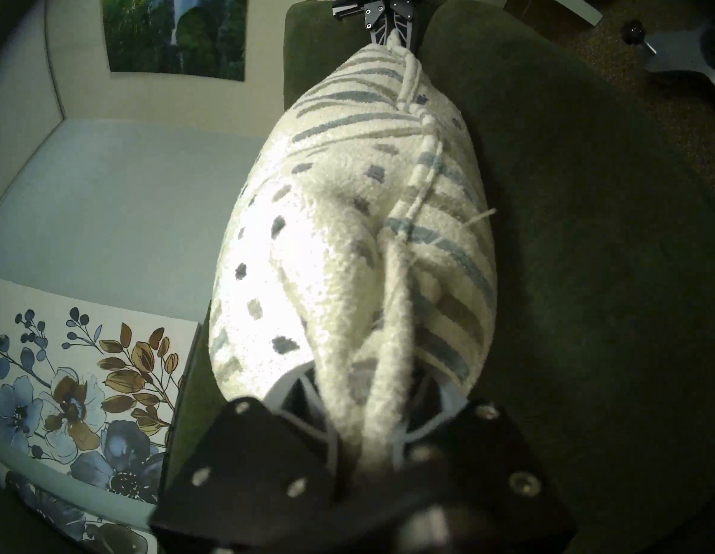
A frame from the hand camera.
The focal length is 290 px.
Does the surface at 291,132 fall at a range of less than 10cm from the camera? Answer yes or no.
no

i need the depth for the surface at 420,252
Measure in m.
Looks like 0.124m.

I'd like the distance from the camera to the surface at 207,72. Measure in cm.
Looks like 134.7cm.

